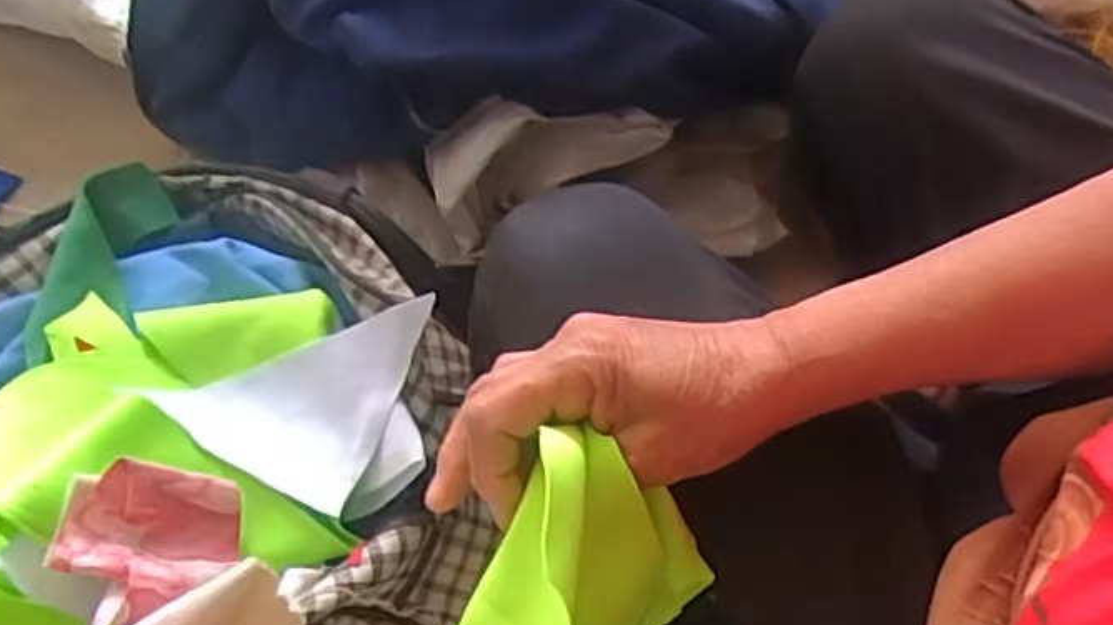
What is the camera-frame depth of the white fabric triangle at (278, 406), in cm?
51.8
